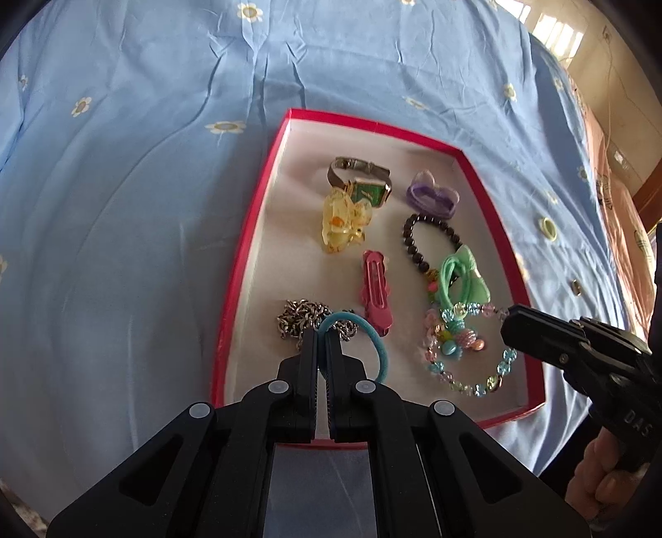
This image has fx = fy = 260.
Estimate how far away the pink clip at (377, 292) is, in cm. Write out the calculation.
Physical size ≈ 1.9 cm
Opposite edges: (360, 295), (389, 291)
Size in the image = sqrt((389 - 360)^2 + (295 - 291)^2) = 29 px
Depth = focal length * physical size / size in the image = 260 * 1.9 / 29 = 17.0 cm
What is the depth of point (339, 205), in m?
0.168
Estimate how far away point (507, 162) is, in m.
0.305
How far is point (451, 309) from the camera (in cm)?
14.8
